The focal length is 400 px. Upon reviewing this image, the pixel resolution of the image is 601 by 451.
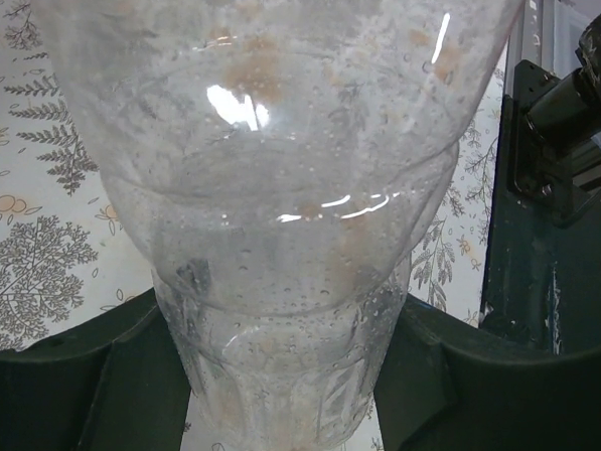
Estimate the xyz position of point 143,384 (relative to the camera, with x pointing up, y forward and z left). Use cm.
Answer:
(-3.5, 8.6, 3.5)

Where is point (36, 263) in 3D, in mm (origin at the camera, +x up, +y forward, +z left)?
(-21, 217, 150)

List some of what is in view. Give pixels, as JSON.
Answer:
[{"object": "wider clear bottle", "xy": [273, 180]}]

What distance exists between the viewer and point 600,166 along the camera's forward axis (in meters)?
0.435

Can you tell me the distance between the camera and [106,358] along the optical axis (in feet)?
0.223

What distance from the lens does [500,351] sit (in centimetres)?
7.3

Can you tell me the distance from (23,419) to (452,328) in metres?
0.080

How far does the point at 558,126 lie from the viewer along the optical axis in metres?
0.396

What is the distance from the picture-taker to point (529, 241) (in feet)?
1.186

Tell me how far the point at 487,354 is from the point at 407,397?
3.1 cm

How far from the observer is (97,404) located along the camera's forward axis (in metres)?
0.065

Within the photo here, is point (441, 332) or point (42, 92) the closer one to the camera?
point (441, 332)

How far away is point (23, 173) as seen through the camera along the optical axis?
9.18 inches

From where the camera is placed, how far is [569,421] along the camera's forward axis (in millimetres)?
47

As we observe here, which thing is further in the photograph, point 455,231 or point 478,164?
point 478,164

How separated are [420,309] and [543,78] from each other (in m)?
0.483

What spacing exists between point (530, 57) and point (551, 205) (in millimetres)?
220

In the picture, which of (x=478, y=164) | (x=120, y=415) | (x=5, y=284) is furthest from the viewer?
(x=478, y=164)
